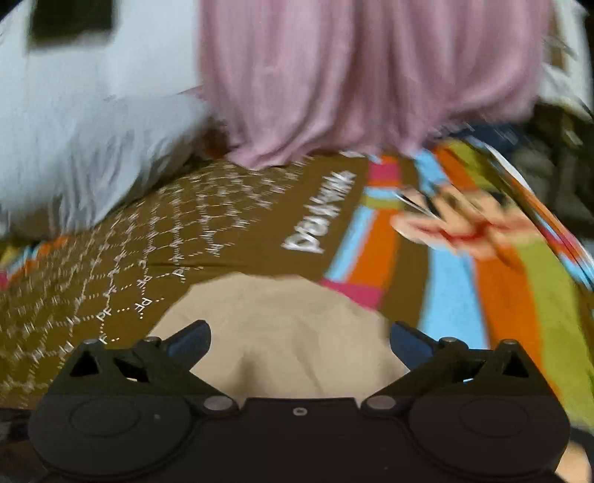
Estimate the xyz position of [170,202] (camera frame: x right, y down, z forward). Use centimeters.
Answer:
(-37.4, -15.5, 72.4)

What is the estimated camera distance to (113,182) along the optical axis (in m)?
0.732

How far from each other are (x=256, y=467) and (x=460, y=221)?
1.860ft

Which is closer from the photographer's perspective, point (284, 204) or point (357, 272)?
point (357, 272)

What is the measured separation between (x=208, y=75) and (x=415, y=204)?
1175mm

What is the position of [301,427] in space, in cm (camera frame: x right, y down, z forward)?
(0.0, 3.2, 4.5)

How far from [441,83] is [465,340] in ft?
3.528

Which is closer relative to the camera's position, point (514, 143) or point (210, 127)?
point (514, 143)

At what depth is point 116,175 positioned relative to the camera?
2.425 ft

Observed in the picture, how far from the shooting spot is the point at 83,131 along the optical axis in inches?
25.08

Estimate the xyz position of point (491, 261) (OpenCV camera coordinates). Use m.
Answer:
(0.289, 0.007, 0.349)

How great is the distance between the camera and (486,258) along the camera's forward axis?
0.358 metres

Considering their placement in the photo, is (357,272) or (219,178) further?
(219,178)

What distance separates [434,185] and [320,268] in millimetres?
427

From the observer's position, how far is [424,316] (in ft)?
1.015

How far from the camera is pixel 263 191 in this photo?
72.7cm

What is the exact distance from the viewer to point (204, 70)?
3.578 feet

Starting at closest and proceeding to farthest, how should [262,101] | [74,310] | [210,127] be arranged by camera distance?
[74,310] < [262,101] < [210,127]

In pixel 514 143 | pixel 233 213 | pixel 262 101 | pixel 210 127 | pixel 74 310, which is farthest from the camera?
pixel 210 127

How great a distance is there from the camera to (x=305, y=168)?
846 mm

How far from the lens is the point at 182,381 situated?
61 millimetres

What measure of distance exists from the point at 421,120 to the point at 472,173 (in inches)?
18.04

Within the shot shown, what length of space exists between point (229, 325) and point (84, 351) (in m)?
0.194
